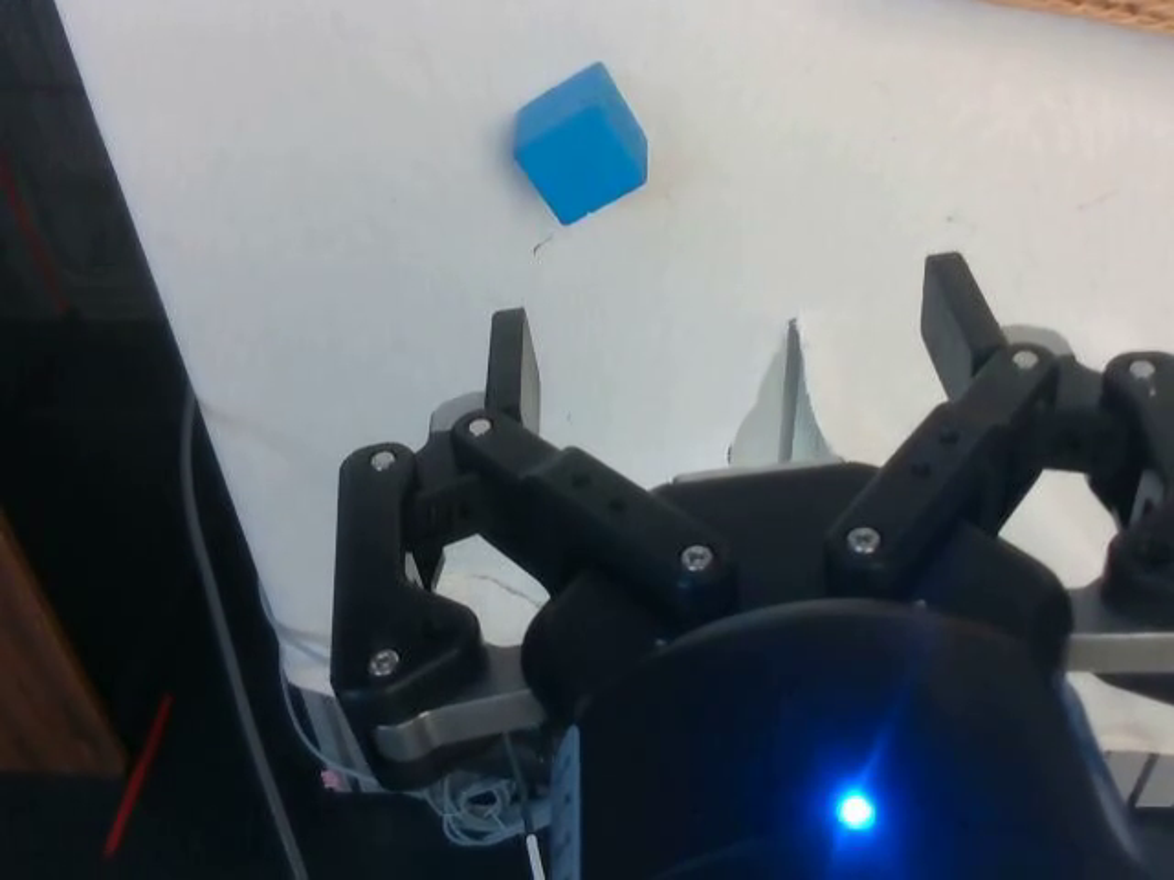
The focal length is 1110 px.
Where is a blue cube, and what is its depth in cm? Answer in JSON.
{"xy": [582, 140], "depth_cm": 53.9}
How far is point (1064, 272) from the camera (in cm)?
63.2
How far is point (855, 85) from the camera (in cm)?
56.7
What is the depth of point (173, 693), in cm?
113.3
